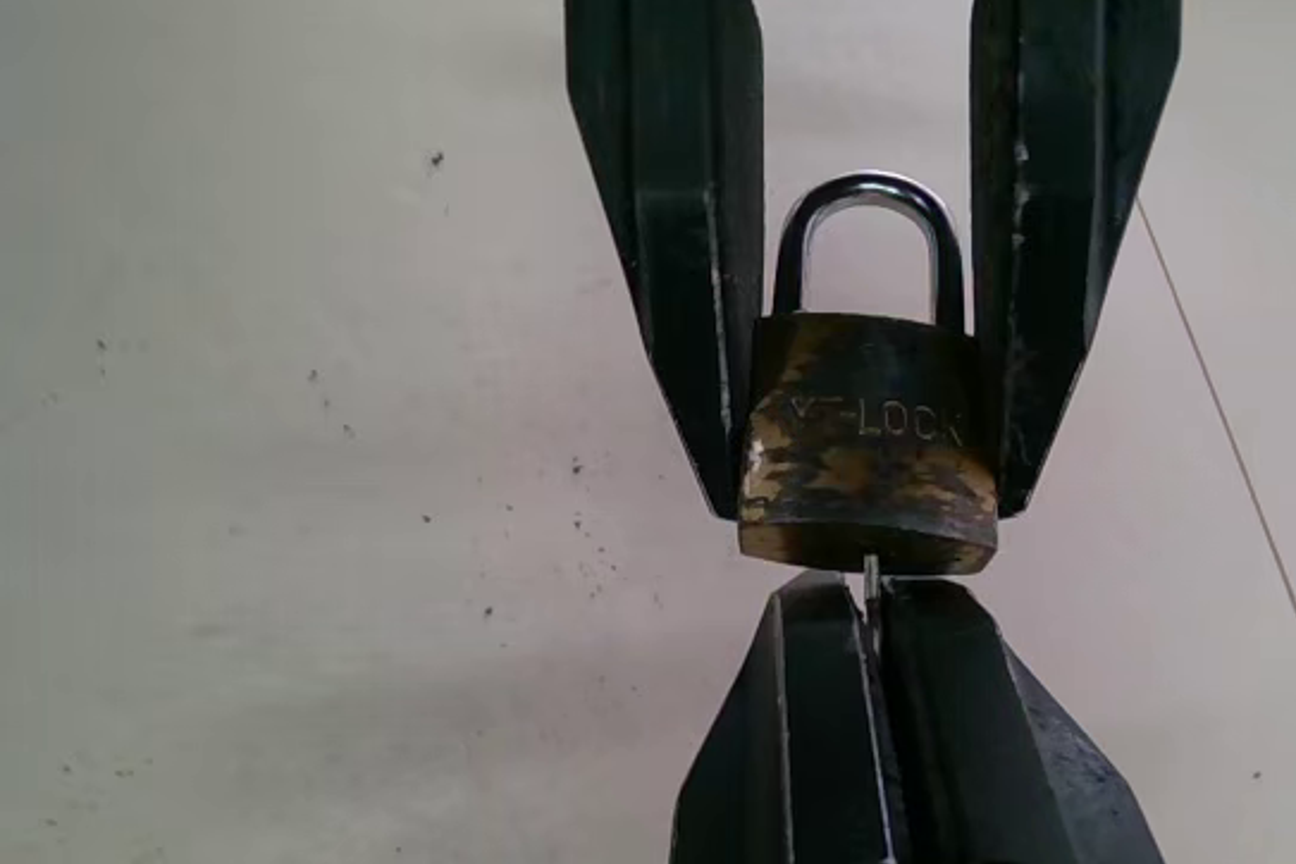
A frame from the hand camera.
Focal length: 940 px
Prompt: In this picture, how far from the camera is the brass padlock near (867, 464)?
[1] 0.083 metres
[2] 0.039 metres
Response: 1

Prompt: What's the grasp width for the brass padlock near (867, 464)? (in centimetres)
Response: 2.1 centimetres

